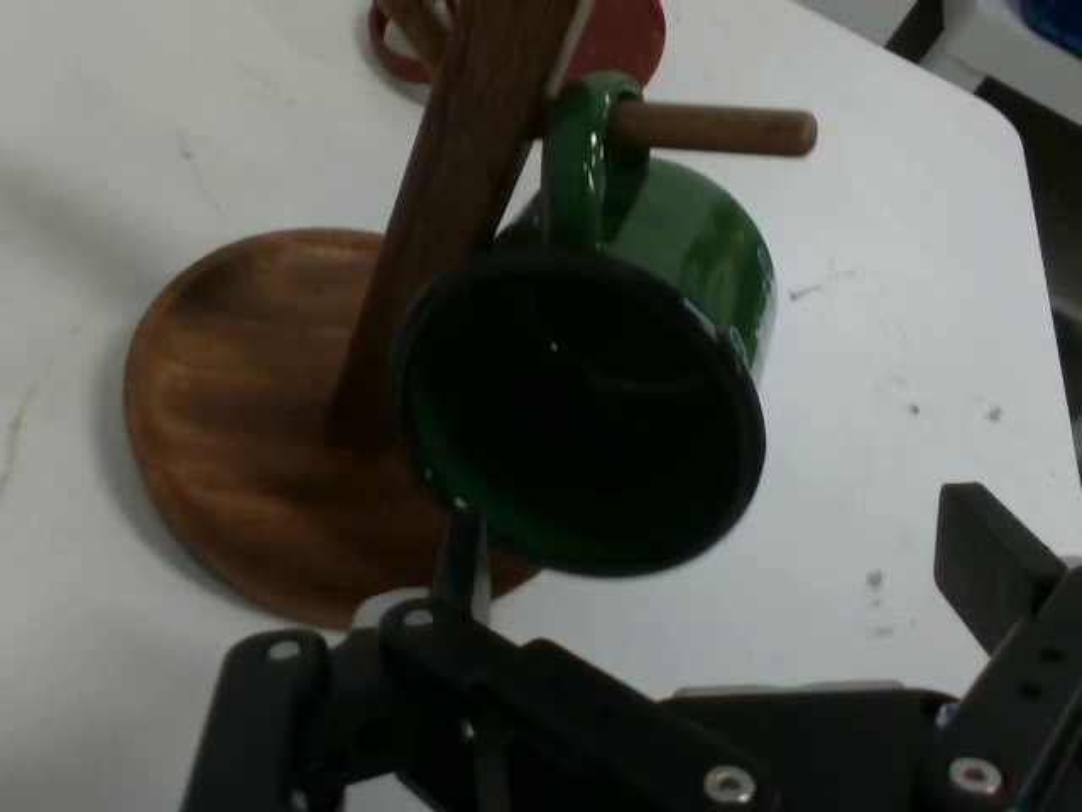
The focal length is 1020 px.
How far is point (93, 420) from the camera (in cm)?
30.8
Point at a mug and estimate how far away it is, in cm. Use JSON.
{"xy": [577, 371], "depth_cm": 27.5}
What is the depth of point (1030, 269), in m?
0.589
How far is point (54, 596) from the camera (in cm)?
27.4
